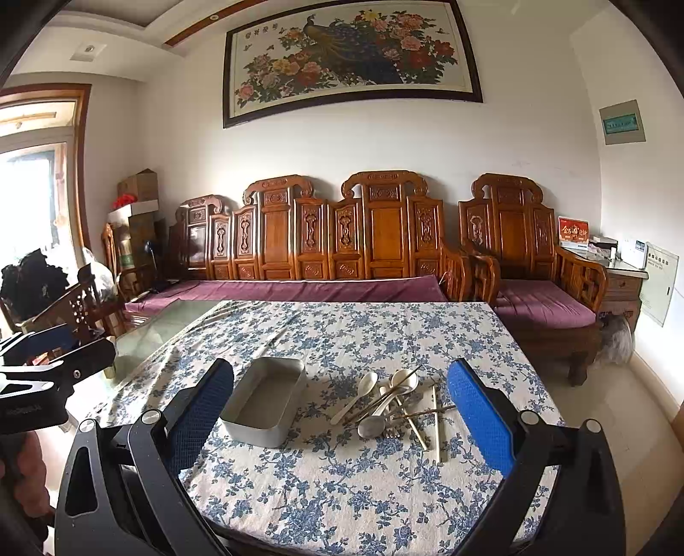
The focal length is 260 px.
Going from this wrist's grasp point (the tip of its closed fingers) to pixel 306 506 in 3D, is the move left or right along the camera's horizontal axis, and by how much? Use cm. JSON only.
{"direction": "left", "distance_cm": 5.0}

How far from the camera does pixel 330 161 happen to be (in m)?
1.55

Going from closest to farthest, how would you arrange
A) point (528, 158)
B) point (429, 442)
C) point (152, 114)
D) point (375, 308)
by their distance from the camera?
point (429, 442) < point (375, 308) < point (528, 158) < point (152, 114)

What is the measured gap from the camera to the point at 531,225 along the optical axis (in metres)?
1.31

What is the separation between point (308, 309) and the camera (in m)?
0.94

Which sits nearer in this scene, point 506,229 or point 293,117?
point 506,229

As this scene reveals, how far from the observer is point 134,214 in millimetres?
1564

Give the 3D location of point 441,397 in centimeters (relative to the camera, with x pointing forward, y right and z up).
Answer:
(47.7, 20.6, -22.2)

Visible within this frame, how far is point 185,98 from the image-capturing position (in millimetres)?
1526

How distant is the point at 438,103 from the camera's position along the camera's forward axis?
1273 millimetres

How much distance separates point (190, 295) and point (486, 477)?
5.710ft

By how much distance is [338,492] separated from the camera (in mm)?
305

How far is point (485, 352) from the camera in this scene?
0.60m

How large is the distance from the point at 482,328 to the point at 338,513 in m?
0.65

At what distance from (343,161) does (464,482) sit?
1.67 metres

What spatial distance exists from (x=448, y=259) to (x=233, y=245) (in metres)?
1.42

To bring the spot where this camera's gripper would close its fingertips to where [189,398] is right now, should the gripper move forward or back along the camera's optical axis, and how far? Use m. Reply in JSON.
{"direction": "back", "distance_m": 0.051}

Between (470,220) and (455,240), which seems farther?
(455,240)

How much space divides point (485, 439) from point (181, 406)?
0.11 meters

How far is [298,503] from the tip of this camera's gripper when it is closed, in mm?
323

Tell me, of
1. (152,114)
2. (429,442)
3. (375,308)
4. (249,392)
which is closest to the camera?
(429,442)

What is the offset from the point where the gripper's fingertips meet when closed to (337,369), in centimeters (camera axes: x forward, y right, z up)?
(47.8, -0.7, -15.4)

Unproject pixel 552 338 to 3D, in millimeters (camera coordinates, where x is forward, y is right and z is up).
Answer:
(860, 922, -216)

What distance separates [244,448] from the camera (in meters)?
0.39

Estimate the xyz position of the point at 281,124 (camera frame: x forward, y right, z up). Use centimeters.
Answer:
(151.5, -40.6, 112.0)

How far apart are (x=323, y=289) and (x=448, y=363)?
3.115 feet

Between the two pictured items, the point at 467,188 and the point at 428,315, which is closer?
the point at 428,315
